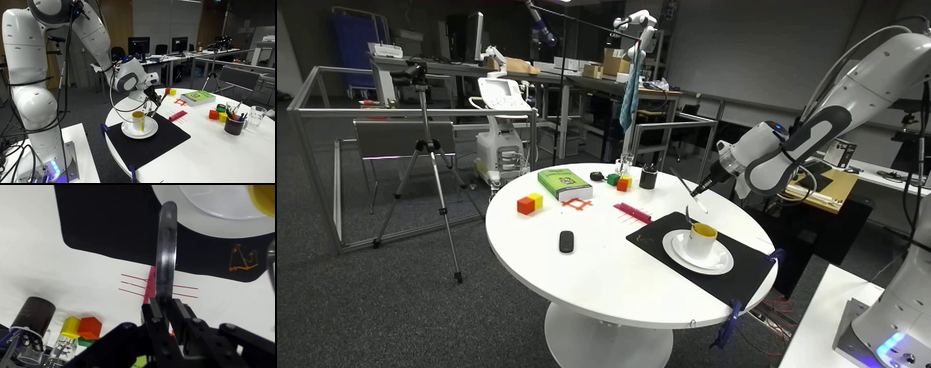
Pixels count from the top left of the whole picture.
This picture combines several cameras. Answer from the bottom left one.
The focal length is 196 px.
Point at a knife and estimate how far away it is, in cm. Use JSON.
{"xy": [166, 251], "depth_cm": 15.8}
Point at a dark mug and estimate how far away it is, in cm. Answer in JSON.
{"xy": [35, 313], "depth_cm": 52.9}
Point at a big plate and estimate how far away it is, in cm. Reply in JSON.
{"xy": [221, 228], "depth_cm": 27.1}
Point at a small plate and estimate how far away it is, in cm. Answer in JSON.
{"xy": [218, 202], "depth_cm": 24.2}
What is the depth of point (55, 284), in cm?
49.3
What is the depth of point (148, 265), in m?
0.39
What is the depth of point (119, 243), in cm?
35.2
